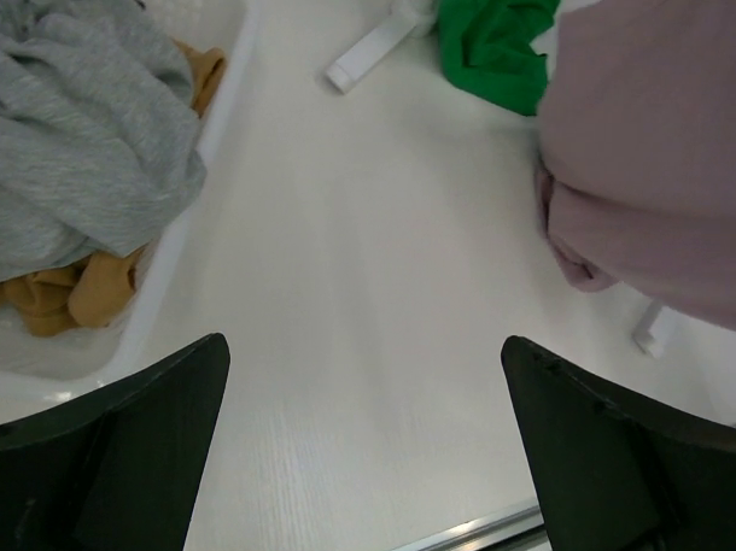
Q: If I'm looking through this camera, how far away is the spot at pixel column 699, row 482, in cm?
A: about 5.9 cm
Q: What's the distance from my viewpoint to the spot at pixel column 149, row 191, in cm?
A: about 26.6 cm
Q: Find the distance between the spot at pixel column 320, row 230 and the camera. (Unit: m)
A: about 0.455 m
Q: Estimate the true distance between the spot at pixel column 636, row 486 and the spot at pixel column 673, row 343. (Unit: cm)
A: about 63.7 cm
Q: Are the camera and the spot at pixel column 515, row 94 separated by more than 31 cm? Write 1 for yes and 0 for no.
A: 1
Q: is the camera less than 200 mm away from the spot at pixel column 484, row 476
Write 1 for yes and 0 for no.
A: 0
